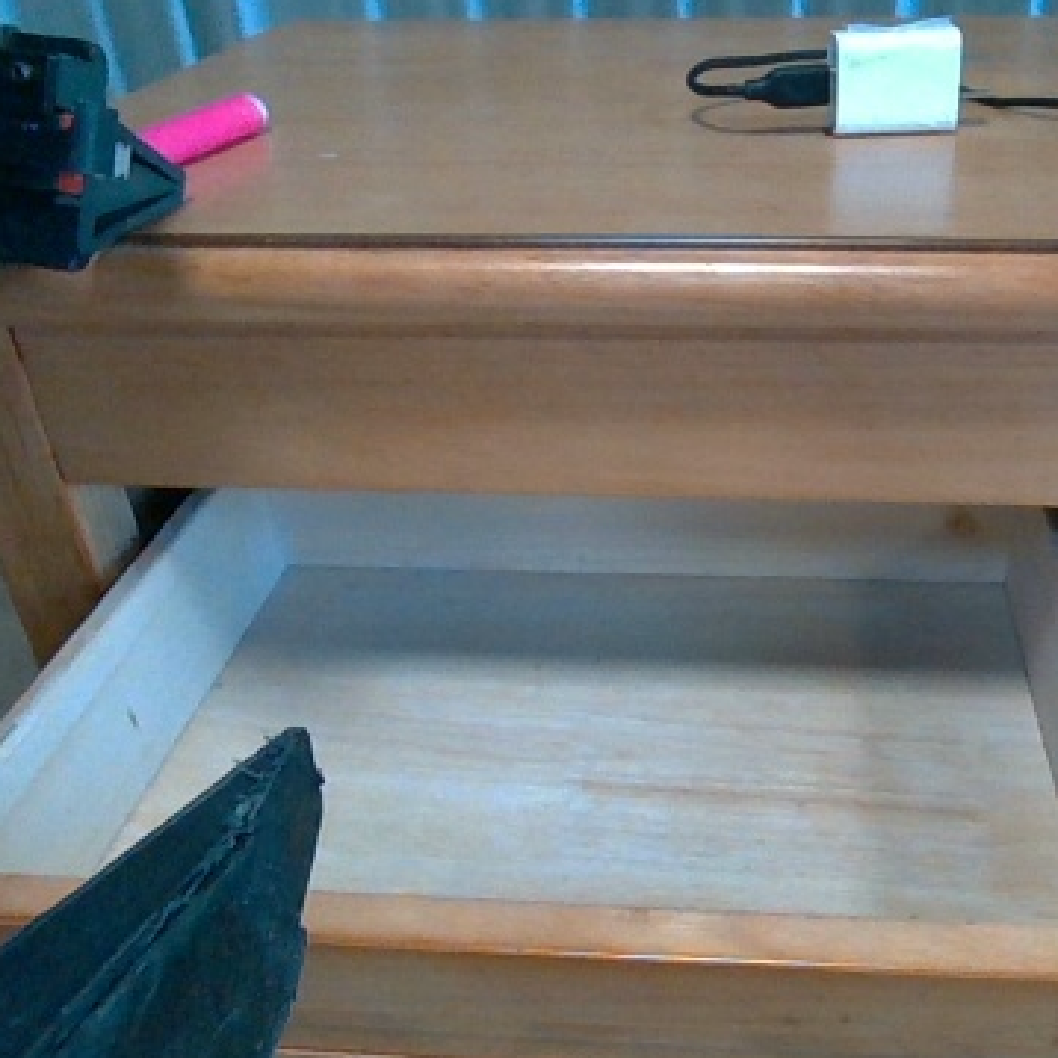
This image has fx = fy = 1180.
is the white charger block seen at (896, 69) thinner than 100 mm across
yep
Now find how far the white charger block seen at (896, 69) is from the drawer seen at (763, 823).
285 mm
The pink marker seen at (220, 125) — depth?
454 mm
